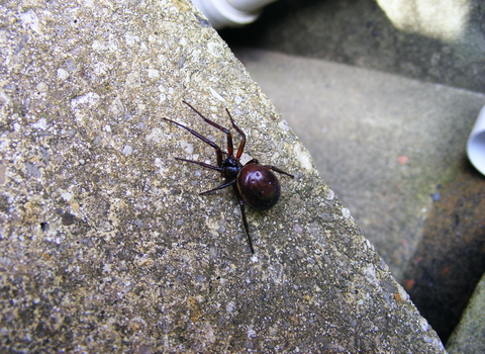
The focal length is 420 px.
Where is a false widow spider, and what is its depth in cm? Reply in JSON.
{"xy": [238, 174], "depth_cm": 6.9}
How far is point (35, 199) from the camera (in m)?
0.062
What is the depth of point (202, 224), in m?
0.067
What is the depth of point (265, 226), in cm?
6.9
